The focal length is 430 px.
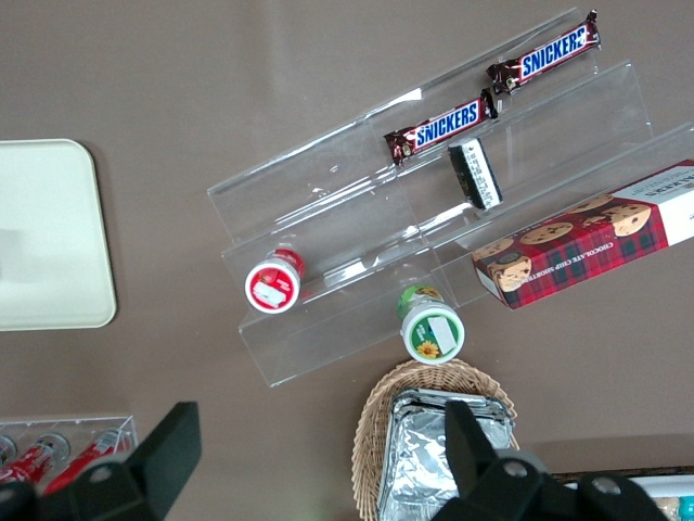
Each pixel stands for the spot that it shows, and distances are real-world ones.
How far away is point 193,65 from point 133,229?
22.6 cm

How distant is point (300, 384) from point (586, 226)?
43.0 cm

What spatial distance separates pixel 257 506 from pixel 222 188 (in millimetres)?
486

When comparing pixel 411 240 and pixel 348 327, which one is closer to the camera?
pixel 348 327

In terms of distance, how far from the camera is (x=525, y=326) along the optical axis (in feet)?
1.981

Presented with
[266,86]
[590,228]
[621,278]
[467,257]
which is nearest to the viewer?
[590,228]

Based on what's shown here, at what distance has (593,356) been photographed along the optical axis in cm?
61.4

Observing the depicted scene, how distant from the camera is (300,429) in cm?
64.1

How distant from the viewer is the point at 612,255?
36.1cm

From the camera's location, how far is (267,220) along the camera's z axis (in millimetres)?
565

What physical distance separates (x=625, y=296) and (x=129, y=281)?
26.79 inches

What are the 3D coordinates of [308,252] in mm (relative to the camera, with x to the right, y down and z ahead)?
(-60, -7, 574)

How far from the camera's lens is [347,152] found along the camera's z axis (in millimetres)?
547

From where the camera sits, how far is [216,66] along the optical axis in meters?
0.532

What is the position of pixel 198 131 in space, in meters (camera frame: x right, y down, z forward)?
(-0.196, -0.159, 0.547)

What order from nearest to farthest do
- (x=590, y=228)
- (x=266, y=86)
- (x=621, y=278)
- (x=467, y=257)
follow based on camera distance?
(x=590, y=228)
(x=467, y=257)
(x=266, y=86)
(x=621, y=278)

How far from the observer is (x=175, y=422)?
0.124 metres

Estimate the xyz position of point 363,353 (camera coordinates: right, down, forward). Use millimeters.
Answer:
(14, 136, 612)

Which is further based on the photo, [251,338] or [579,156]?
[579,156]

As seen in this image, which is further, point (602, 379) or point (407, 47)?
point (602, 379)

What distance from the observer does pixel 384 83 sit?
534 mm

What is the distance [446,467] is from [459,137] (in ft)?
1.348

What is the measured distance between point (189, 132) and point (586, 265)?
18.62 inches
